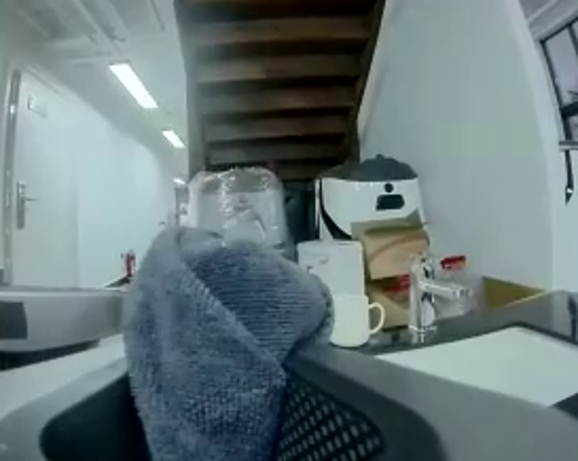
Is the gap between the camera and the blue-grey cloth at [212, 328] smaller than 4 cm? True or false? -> False.
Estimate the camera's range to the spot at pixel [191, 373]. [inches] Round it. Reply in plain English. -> The spot at pixel [191, 373] is at a depth of 3 in.
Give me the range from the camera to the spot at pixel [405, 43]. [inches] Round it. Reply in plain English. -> Measured from the camera, the spot at pixel [405, 43] is 67 in away.
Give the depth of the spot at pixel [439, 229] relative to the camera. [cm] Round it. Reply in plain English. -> The spot at pixel [439, 229] sits 171 cm from the camera.
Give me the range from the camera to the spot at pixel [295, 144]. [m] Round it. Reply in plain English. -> In camera coordinates, the spot at pixel [295, 144] has a depth of 2.67 m.
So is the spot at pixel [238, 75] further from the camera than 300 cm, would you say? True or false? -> False.
